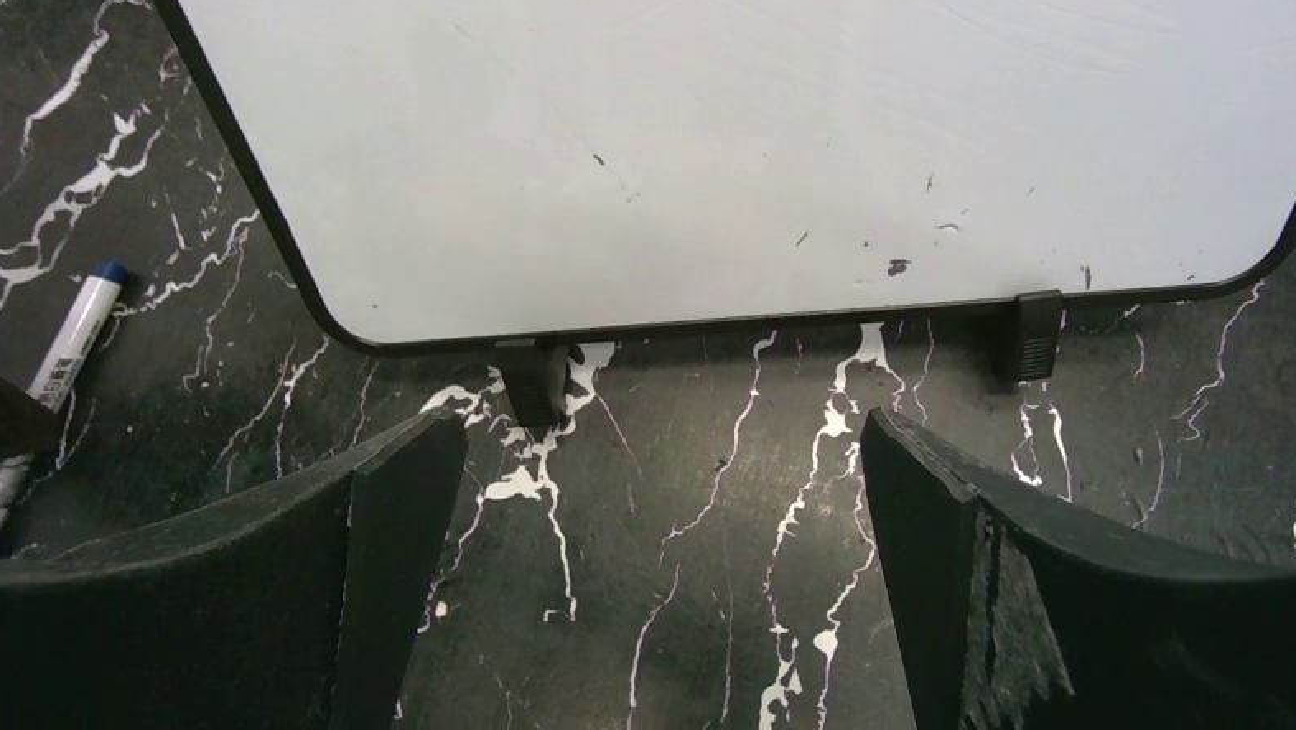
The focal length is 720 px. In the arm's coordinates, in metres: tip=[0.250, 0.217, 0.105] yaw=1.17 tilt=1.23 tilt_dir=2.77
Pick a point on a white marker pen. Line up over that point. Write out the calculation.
White marker pen: at (51, 383)
Spot straight below the gripper: (693, 492)
Gap right in the picture ≈ -0.233 m
Gap up in the picture ≈ 0.042 m
Picture right, in the arm's axes = (cos(yaw), sin(yaw)) = (cos(1.17), sin(1.17)) = (0.390, 0.921)
Picture up, in the arm's axes = (-sin(yaw), cos(yaw)) = (-0.921, 0.390)
Move = gap right × picture right + gap up × picture up = -0.233 × (0.390, 0.921) + 0.042 × (-0.921, 0.390) = (-0.130, -0.198) m
Goal = tip + move = (0.250, 0.217) + (-0.130, -0.198) = (0.120, 0.019) m
Distance to move = √((-0.130)² + (-0.198)²) = 0.237 m
Lined up already (within 0.02 m)? 0.237 ≥ 0.02, so no
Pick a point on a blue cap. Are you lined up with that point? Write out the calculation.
Blue cap: at (111, 269)
Spot straight below the gripper: (693, 492)
Gap right in the picture ≈ -0.220 m
Gap up in the picture ≈ 0.087 m
Picture right, in the arm's axes = (cos(yaw), sin(yaw)) = (cos(1.17), sin(1.17)) = (0.390, 0.921)
Picture up, in the arm's axes = (-sin(yaw), cos(yaw)) = (-0.921, 0.390)
Move = gap right × picture right + gap up × picture up = -0.220 × (0.390, 0.921) + 0.087 × (-0.921, 0.390) = (-0.166, -0.169) m
Goal = tip + move = (0.250, 0.217) + (-0.166, -0.169) = (0.084, 0.048) m
Distance to move = √((-0.166)² + (-0.169)²) = 0.237 m
Lined up (within 0.02 m)? 0.237 ≥ 0.02, so no
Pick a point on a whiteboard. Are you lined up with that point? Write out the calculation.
Whiteboard: at (590, 132)
Spot straight below the gripper: (693, 492)
Gap right in the picture ≈ -0.021 m
Gap up in the picture ≈ 0.086 m
Picture right, in the arm's axes = (cos(yaw), sin(yaw)) = (cos(1.17), sin(1.17)) = (0.390, 0.921)
Picture up, in the arm's axes = (-sin(yaw), cos(yaw)) = (-0.921, 0.390)
Move = gap right × picture right + gap up × picture up = -0.021 × (0.390, 0.921) + 0.086 × (-0.921, 0.390) = (-0.087, 0.014) m
Goal = tip + move = (0.250, 0.217) + (-0.087, 0.014) = (0.163, 0.231) m
Distance to move = √((-0.087)² + 0.014²) = 0.088 m
Lined up (within 0.02 m)? 0.088 ≥ 0.02, so no
